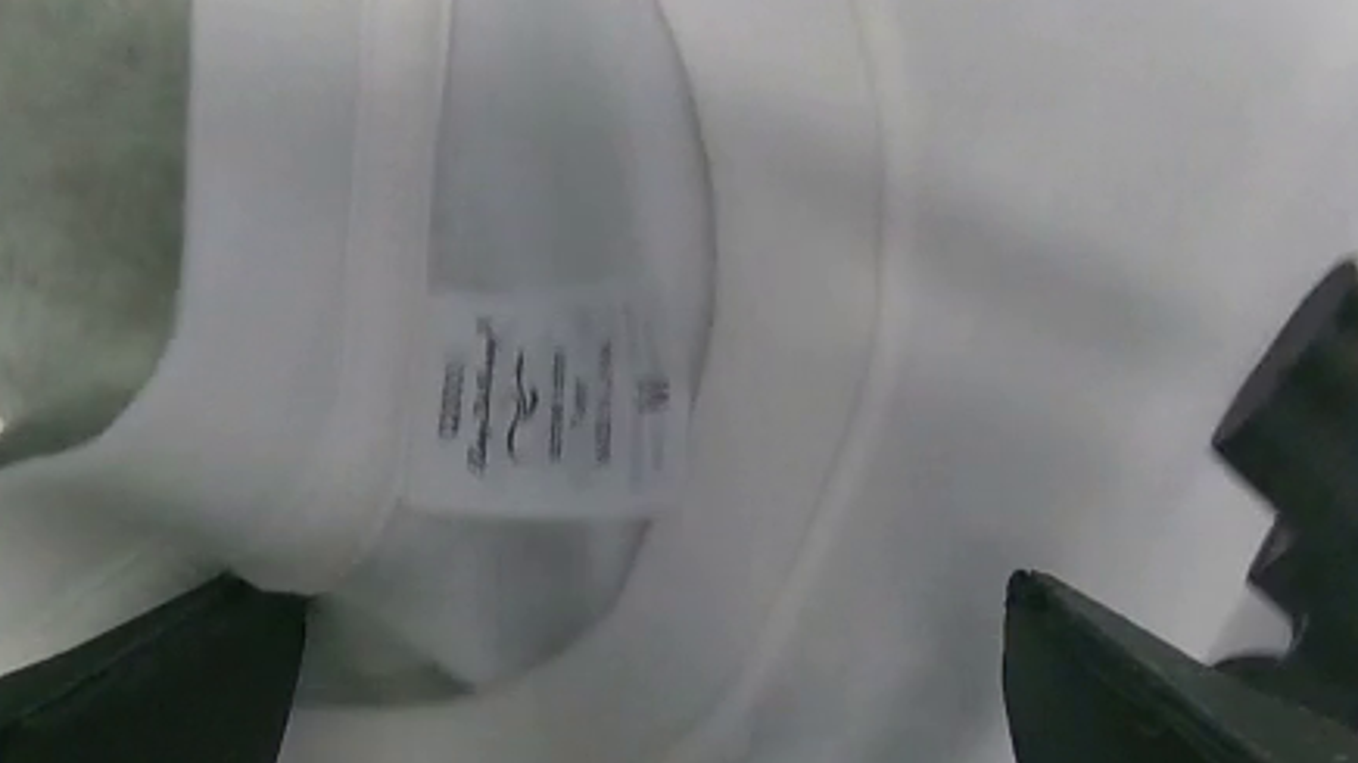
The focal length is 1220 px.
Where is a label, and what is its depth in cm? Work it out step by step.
Location: (552, 409)
Opposite edges: (415, 404), (686, 404)
Span in pixels = 686 − 415 = 271 px
Actual span ≈ 3.5 cm
Depth = focal length × actual span ÷ span in pixels = 1220 × 3.5 ÷ 271 = 15.8 cm
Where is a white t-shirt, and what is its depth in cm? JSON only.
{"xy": [1091, 17], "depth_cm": 16.4}
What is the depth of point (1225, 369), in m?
0.19
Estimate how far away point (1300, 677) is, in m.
0.21
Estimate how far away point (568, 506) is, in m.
0.16
